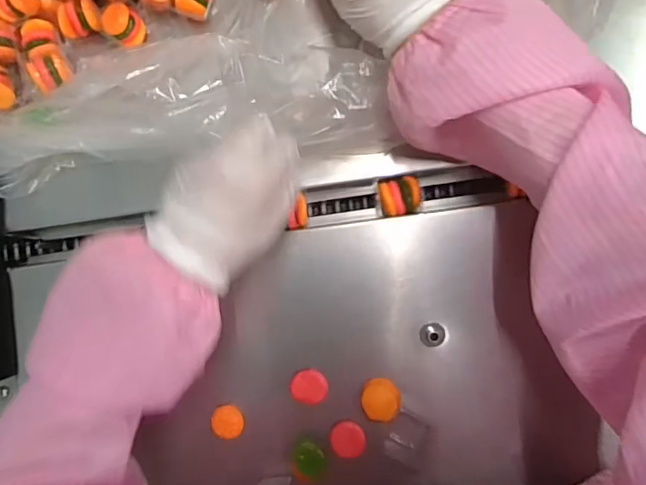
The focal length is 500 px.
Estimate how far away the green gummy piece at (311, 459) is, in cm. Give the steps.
Endpoints: (309, 439), (309, 478)
Real span ≈ 3.1 cm
Span in the image = 478 − 439 = 39 px
Depth = focal length × real span / span in the image = 500 × 3.1 / 39 = 39.7 cm
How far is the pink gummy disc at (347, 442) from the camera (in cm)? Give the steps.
Endpoints: (347, 420), (347, 458)
Real span ≈ 3.1 cm
Span in the image = 458 − 420 = 38 px
Depth = focal length × real span / span in the image = 500 × 3.1 / 38 = 40.8 cm
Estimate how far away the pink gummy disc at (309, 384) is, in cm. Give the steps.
Endpoints: (289, 386), (328, 386)
Real span ≈ 3.2 cm
Span in the image = 328 − 289 = 39 px
Depth = focal length × real span / span in the image = 500 × 3.2 / 39 = 41.0 cm
